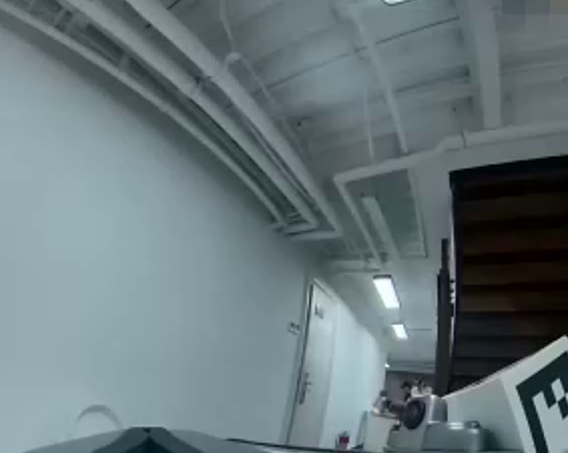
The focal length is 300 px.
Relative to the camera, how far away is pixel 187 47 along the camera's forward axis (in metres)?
1.233

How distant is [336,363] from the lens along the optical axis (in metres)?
3.915

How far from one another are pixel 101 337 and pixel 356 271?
3.145 m

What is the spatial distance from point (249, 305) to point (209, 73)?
1549 millimetres

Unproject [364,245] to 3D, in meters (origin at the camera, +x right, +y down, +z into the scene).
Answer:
(0.841, 0.187, 3.410)

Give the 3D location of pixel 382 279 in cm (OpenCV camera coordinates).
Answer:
(117.4, 59.3, 379.9)

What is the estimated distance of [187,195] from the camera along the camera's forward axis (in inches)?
69.38

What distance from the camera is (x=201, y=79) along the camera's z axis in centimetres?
144.9

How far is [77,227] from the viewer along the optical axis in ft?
3.487

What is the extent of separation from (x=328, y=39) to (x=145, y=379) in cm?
199.1

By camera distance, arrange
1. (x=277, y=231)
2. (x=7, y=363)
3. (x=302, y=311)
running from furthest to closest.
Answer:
(x=302, y=311)
(x=277, y=231)
(x=7, y=363)

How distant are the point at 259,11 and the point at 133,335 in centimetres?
172.8

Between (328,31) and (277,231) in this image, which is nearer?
(328,31)

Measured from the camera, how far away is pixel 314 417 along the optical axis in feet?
10.356

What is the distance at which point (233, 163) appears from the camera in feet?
6.394

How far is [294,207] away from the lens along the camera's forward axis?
8.868 feet

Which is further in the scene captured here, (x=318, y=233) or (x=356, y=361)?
(x=356, y=361)

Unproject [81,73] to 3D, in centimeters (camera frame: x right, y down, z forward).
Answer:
(-90.3, -81.6, 121.4)

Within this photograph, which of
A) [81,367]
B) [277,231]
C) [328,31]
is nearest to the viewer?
[81,367]

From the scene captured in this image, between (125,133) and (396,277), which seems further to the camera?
(396,277)

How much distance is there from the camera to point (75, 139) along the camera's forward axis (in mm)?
1127

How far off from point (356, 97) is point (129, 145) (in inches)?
54.00

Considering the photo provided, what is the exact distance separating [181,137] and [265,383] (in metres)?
1.938
